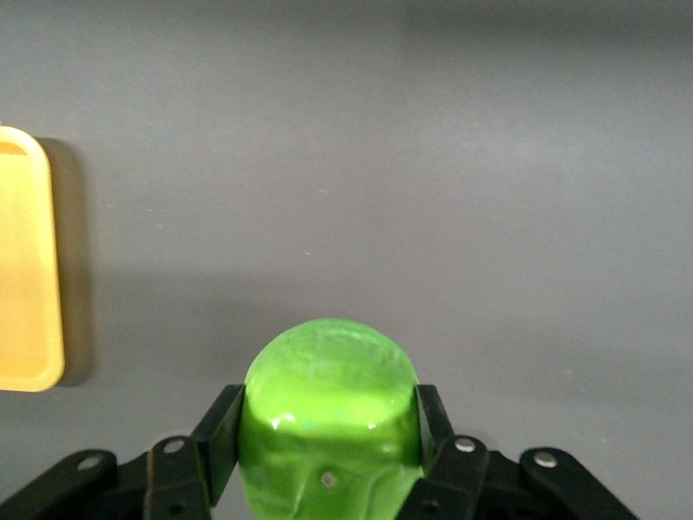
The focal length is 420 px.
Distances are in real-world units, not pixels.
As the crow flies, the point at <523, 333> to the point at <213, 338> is 314 mm.
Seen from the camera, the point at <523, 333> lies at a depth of 415 mm.
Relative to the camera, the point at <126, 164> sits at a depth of 408 mm.
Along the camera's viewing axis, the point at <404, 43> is 377 mm out.
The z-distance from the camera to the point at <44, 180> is 390 mm.
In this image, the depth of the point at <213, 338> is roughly 433 mm.
